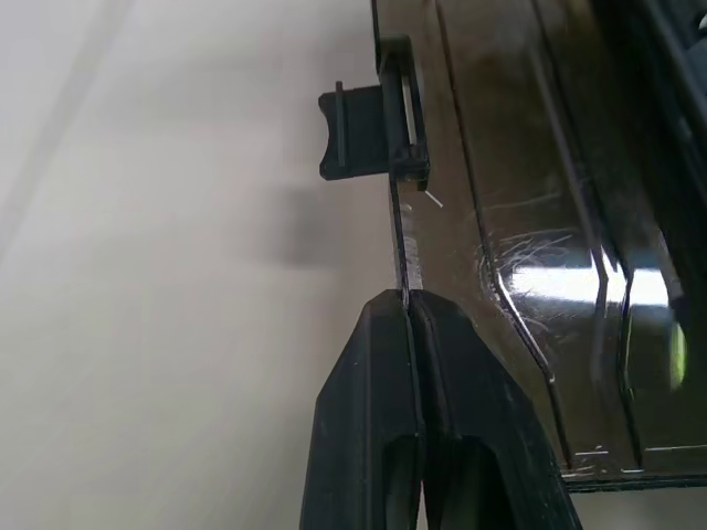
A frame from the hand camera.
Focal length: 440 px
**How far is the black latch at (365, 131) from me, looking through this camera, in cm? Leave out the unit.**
12.1

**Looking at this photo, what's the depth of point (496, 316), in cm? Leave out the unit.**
10.5

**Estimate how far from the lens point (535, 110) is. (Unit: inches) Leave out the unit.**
5.3

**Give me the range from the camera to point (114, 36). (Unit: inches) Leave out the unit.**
7.8

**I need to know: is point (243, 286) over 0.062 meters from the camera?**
Yes.

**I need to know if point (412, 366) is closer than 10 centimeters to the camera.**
Yes.

